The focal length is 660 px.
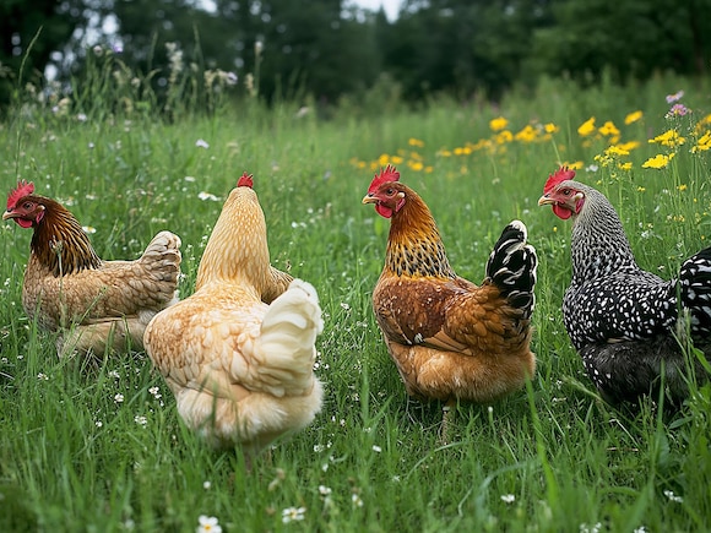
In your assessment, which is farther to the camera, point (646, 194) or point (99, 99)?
point (99, 99)

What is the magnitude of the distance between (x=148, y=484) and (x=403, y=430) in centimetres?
144

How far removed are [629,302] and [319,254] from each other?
8.89ft

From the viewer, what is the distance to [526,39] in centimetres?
3036

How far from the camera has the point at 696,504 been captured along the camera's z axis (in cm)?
229

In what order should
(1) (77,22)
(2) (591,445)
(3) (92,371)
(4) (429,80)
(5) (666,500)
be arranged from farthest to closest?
(4) (429,80) → (1) (77,22) → (3) (92,371) → (2) (591,445) → (5) (666,500)

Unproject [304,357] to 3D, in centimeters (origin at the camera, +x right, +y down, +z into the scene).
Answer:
(-18, 32, 236)

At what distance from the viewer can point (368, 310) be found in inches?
161

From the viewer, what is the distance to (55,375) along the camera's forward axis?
3102 millimetres

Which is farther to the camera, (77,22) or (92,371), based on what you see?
(77,22)

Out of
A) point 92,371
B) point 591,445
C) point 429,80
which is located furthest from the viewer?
point 429,80

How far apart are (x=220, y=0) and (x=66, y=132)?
3233cm

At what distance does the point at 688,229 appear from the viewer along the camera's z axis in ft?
12.0

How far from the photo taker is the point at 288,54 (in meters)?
35.6

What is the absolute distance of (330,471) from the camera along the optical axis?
8.62 feet

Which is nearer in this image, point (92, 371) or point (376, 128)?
point (92, 371)

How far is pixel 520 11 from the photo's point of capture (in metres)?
31.1

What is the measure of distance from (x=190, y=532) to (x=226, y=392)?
22.2 inches

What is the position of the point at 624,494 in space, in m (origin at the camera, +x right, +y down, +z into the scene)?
(1.01, 0.85, 2.47)

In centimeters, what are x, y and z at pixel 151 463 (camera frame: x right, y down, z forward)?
(-75, 72, 242)

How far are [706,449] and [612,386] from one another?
0.62 meters

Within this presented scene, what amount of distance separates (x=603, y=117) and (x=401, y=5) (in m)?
45.0

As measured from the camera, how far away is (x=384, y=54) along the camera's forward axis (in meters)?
45.1
